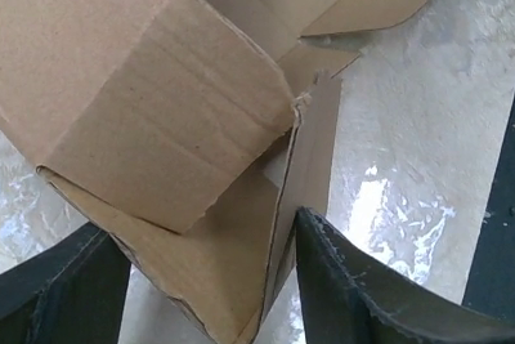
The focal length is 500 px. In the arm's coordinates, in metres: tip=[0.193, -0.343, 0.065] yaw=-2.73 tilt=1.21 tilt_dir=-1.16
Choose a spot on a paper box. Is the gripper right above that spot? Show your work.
Paper box: at (143, 66)
Going straight down, the gripper lands at: (213, 217)
Offset right in the picture ≈ -0.015 m
Offset up in the picture ≈ 0.024 m
Picture right, in the arm's axes = (cos(yaw), sin(yaw)) = (cos(-2.73), sin(-2.73)) = (-0.916, -0.400)
Picture up, in the arm's axes = (-sin(yaw), cos(yaw)) = (0.400, -0.916)
Move = offset right × picture right + offset up × picture up = -0.015 × (-0.916, -0.400) + 0.024 × (0.400, -0.916) = (0.023, -0.016) m
Target = tip + move = (0.193, -0.343) + (0.023, -0.016) = (0.216, -0.359) m
Length of the move = √(0.023² + (-0.016)²) = 0.028 m
Lined up (within 0.02 m)? 0.028 ≥ 0.02, so no
